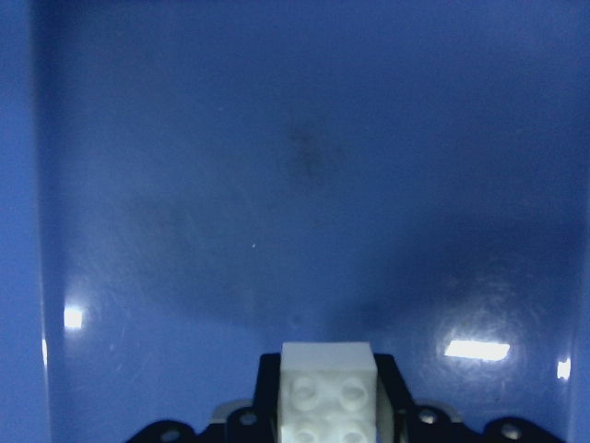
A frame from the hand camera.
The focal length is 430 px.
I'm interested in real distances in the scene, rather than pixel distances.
What's the distance between the spot at column 28, row 27 and the spot at column 316, row 270?
About 5.7 inches
please estimate depth for the spot at column 28, row 380
About 6.8 inches
Report the depth value at the spot at column 316, row 270.
About 6.6 inches
Can you measure the spot at column 129, row 384 to the spot at column 190, row 275?
About 2.2 inches
depth from camera for the spot at column 129, row 384
About 7.0 inches
